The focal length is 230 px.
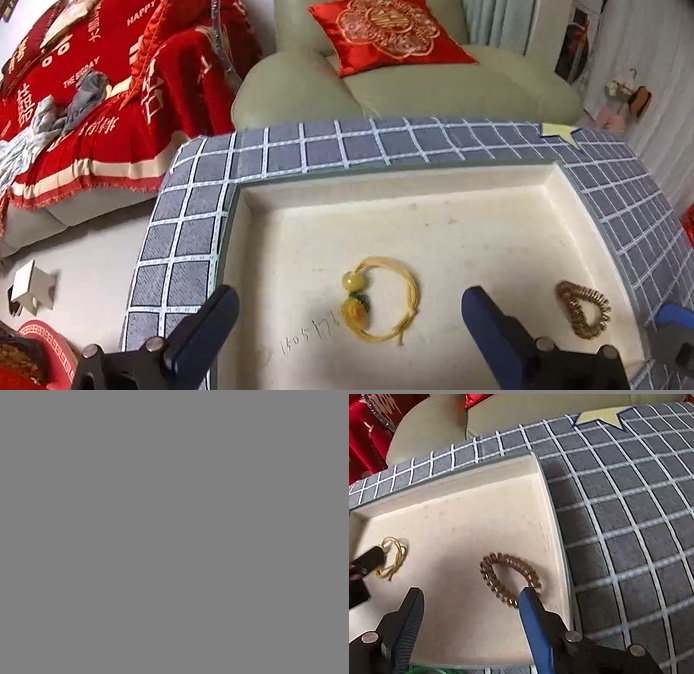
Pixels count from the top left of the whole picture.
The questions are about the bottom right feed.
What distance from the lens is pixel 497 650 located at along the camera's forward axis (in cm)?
17.3

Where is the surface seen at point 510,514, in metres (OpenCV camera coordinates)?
(-0.011, -0.020, 0.246)

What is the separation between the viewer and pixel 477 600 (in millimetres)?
199

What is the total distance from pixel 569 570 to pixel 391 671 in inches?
6.61

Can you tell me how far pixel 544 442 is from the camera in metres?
0.306

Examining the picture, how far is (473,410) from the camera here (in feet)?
2.096

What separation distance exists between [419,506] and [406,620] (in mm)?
235

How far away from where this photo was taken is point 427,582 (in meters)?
0.218

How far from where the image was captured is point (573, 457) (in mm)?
277

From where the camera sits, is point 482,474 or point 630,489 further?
point 482,474

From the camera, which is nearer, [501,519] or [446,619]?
[446,619]

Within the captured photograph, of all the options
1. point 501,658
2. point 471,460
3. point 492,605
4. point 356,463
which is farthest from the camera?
point 356,463

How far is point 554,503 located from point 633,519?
0.087m

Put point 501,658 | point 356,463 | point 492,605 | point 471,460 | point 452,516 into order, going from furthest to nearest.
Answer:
point 356,463 → point 471,460 → point 452,516 → point 492,605 → point 501,658

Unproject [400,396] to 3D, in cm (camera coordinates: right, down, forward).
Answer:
(-58.5, -72.9, 91.5)

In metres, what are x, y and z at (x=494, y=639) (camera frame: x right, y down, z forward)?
(-0.019, 0.088, 0.179)

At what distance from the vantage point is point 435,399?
27.21 inches

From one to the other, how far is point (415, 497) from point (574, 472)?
0.206m

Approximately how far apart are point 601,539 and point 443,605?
16.2cm

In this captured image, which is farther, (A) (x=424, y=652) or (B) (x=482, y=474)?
(B) (x=482, y=474)

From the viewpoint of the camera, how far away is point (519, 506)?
0.250 meters

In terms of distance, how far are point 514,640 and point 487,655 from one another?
2.6 cm

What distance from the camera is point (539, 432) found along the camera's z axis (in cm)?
32.2
